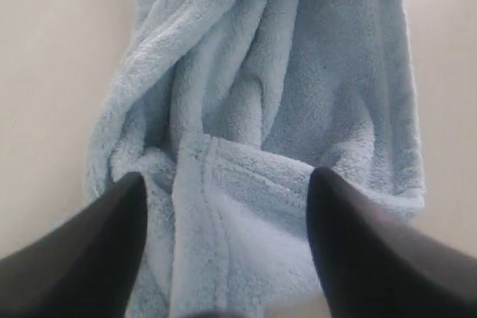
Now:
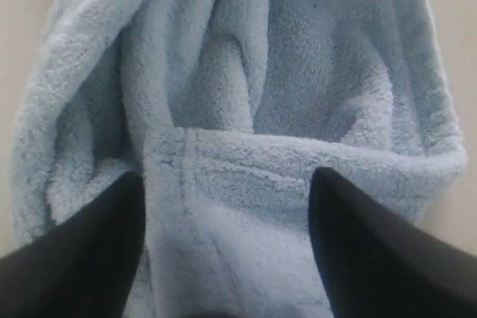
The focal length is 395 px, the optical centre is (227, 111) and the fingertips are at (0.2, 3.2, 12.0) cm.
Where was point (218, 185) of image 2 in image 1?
[228, 180]
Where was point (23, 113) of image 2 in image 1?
[109, 100]
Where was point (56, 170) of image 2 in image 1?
[120, 144]
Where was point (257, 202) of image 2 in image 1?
[253, 199]
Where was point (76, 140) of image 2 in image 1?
[135, 128]
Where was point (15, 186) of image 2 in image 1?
[93, 148]
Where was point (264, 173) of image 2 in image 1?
[262, 179]
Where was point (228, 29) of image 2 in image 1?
[255, 72]
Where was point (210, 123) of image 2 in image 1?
[229, 138]
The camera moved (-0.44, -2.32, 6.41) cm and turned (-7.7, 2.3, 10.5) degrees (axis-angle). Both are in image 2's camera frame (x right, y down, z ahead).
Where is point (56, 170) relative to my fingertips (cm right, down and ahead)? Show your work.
In image 1: (120, 144)
Lens distortion: small
Without the rotation = (120, 144) rotated by (7.7, -2.3, -10.5) degrees = (107, 112)
Disparity in y = 112 − 170 = -58 px
Pixels from centre = 112 − 111 = 1 px
Depth = (focal length × move down − pixels from centre × move ahead) ÷ disparity = (395 × (-2.32) − 1 × 6.41) ÷ (-58) = (-916.4 − 6.41) ÷ (-58) = -922.81 ÷ (-58) = 15.9 cm
Right of the camera = (x − centre x) × depth ÷ focal length = (56 − 227) × 15.9 ÷ 395 = -6.9 cm
Down from the camera = (y − centre y) × depth ÷ focal length = (170 − 111) × 15.9 ÷ 395 = 2.4 cm
From the fingertips = (right, down, depth) − fingertips = (-6.9, 2.4, 15.9) − (0.2, 3.2, 12.0) = (-7.1, -0.8, 3.9) cm
Between the fingers? no
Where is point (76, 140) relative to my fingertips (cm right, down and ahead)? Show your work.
In image 1: (135, 128)
Lens distortion: small
Without the rotation = (135, 128) rotated by (7.7, -2.3, -10.5) degrees = (118, 93)
Disparity in y = 93 − 140 = -47 px
Pixels from centre = 93 − 111 = -18 px
Depth = (focal length × move down − pixels from centre × move ahead) ÷ disparity = (395 × (-2.32) − (-18) × 6.41) ÷ (-47) = (-916.4 − (-115.38)) ÷ (-47) = -801.02 ÷ (-47) = 17.0 cm
Right of the camera = (x − centre x) × depth ÷ focal length = (76 − 227) × 17.0 ÷ 395 = -6.5 cm
Down from the camera = (y − centre y) × depth ÷ focal length = (140 − 111) × 17.0 ÷ 395 = 1.2 cm
From the fingertips = (right, down, depth) − fingertips = (-6.5, 1.2, 17.0) − (0.2, 3.2, 12.0) = (-6.7, -2.0, 5.0) cm
Between the fingers? no
